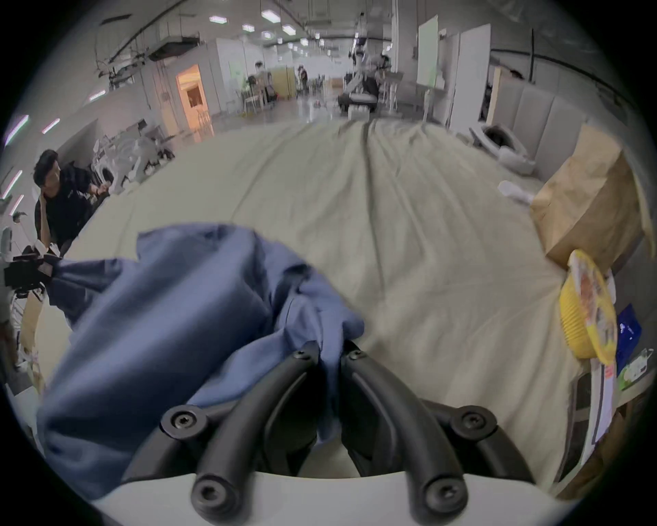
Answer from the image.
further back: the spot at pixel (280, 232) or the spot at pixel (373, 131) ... The spot at pixel (373, 131).
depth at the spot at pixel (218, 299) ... 132 mm.
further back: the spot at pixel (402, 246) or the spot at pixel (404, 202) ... The spot at pixel (404, 202).
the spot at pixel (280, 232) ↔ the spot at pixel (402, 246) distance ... 145 mm.
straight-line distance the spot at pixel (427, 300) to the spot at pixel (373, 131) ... 530 mm.
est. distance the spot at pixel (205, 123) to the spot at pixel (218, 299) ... 7237 mm.
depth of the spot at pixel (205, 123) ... 4331 mm.
